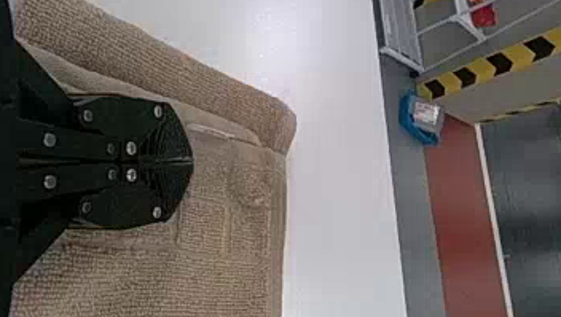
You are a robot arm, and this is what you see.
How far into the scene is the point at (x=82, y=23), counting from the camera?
0.20 m
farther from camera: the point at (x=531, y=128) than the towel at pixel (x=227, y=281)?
Yes
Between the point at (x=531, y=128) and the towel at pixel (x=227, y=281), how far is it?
4.48 m
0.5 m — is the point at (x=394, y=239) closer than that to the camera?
Yes
